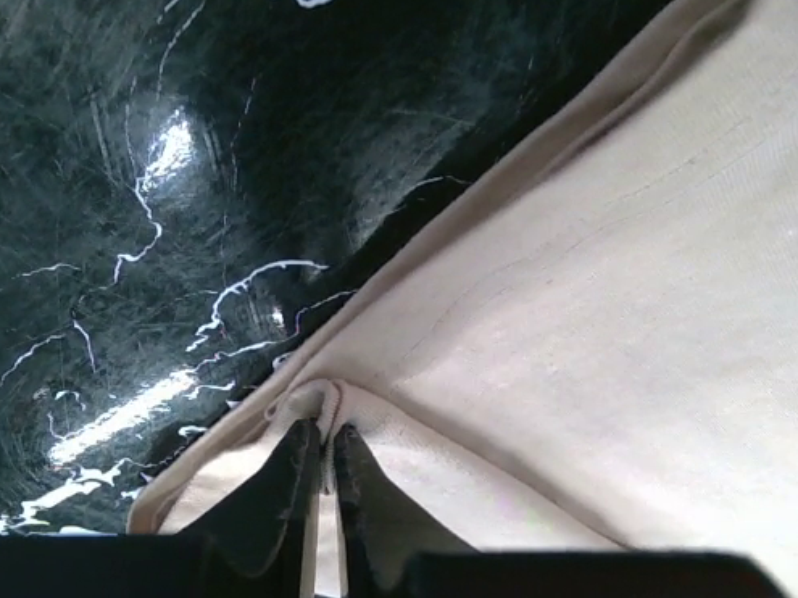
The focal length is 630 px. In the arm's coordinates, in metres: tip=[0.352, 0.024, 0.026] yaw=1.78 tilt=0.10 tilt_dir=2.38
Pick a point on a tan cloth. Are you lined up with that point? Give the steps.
Tan cloth: pixel (600, 360)
Spot straight below the gripper: (328, 440)
Offset right in the image ≈ 0.065 m
Offset up in the image ≈ 0.014 m
Image right, in the arm's axes = (cos(yaw), sin(yaw)) = (cos(1.78), sin(1.78)) = (-0.208, 0.978)
Image up, in the arm's axes = (-sin(yaw), cos(yaw)) = (-0.978, -0.208)
Move = offset right · image right + offset up · image up = 0.065 · (-0.208, 0.978) + 0.014 · (-0.978, -0.208) = (-0.027, 0.061) m
Goal = tip + move = (0.352, 0.024) + (-0.027, 0.061) = (0.325, 0.085) m
Length of the move = √((-0.027)² + 0.061²) = 0.067 m
Lined up (within 0.02 m)? 0.067 ≥ 0.02, so no
